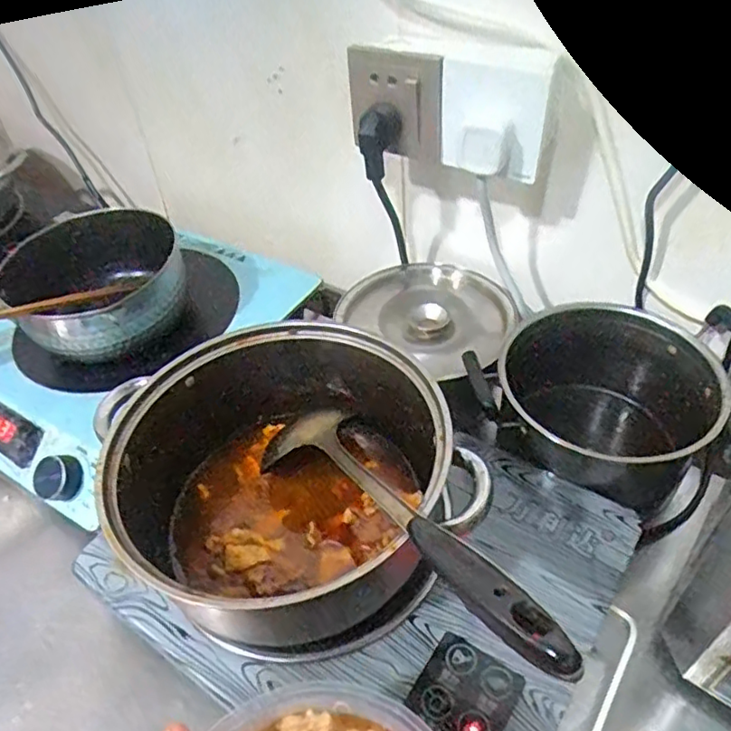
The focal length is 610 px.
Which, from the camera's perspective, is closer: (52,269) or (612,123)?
(612,123)

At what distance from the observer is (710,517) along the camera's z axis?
1.571ft

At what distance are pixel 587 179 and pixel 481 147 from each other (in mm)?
121

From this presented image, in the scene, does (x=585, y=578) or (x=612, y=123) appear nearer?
(x=585, y=578)

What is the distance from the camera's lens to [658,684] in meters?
0.446

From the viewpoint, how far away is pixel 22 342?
24.48 inches

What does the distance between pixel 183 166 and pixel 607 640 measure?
0.716m

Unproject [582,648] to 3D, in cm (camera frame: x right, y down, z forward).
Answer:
(14.9, 19.4, 42.1)

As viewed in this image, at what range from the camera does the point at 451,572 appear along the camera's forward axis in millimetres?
440

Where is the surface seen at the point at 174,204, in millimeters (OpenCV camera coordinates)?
(-280, -235, 895)

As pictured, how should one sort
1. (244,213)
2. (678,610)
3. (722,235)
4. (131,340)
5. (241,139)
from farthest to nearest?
(244,213) > (241,139) > (131,340) > (722,235) > (678,610)

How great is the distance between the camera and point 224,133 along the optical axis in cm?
75.4

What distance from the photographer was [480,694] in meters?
0.400

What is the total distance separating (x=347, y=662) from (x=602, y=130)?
0.476m

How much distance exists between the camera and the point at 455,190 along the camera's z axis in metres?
0.614

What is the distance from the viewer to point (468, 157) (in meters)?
0.513

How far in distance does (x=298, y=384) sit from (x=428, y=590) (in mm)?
201

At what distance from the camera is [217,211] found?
0.931 meters

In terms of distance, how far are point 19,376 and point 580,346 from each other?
1.903 feet

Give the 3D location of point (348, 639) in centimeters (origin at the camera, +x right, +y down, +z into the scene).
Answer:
(-1.2, 19.2, 43.0)

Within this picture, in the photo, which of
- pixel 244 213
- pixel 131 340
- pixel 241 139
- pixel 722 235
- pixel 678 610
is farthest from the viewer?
pixel 244 213

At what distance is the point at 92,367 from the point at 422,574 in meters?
0.433

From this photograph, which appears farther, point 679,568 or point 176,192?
point 176,192
